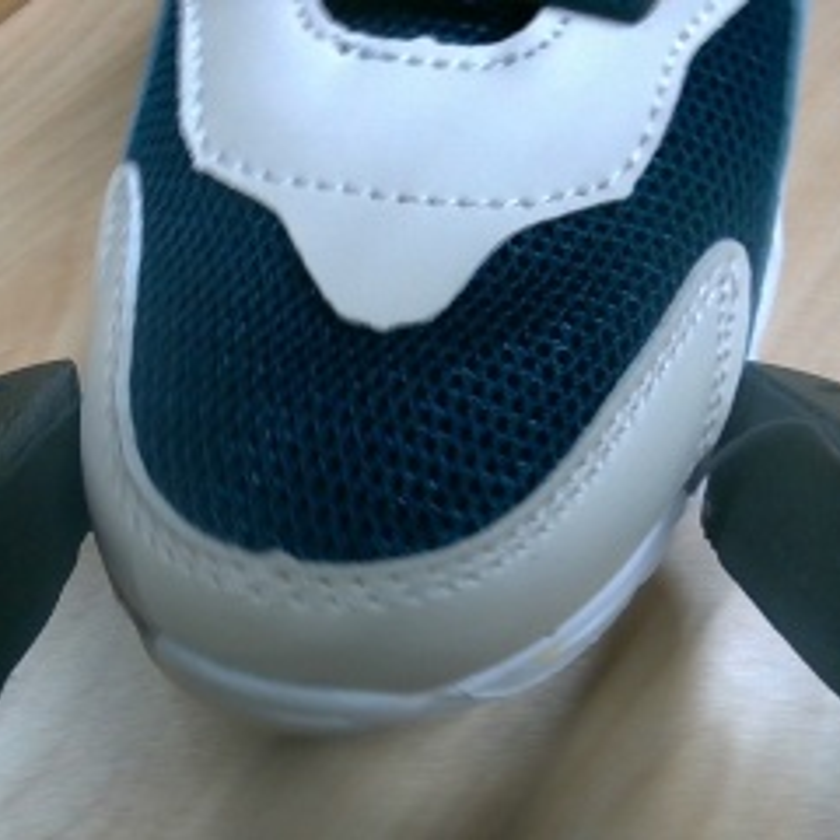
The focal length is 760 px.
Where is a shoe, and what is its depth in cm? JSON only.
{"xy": [442, 232], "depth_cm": 8.1}
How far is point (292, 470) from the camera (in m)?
0.077
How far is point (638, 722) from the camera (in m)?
0.100
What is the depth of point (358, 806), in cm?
9.8
